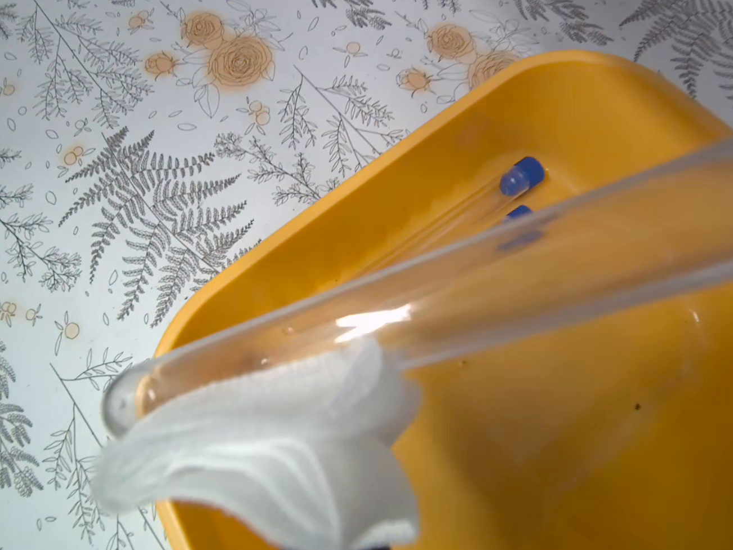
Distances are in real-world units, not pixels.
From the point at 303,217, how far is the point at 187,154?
0.130 m

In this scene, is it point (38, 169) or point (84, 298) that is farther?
point (38, 169)

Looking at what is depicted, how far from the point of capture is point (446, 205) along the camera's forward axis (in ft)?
0.697

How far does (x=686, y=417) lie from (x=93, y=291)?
0.301 m

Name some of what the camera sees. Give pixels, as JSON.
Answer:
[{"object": "close test tube", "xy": [545, 269]}]

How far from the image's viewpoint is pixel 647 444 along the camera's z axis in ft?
0.610

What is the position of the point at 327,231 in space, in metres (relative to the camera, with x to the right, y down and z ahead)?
(-0.017, -0.017, 0.157)

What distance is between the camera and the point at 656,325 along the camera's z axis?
0.671 feet

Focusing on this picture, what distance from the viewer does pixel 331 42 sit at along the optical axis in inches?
9.93

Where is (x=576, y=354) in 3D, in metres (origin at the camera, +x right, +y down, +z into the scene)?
(0.102, 0.036, 0.200)

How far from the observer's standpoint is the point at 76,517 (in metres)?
0.172

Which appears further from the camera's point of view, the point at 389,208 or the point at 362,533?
the point at 389,208

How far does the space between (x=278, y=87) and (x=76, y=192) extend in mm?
142

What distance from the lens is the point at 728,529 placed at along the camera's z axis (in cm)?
13.1

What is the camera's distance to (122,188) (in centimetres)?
21.8

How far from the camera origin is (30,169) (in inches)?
8.66

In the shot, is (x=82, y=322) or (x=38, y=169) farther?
(x=38, y=169)
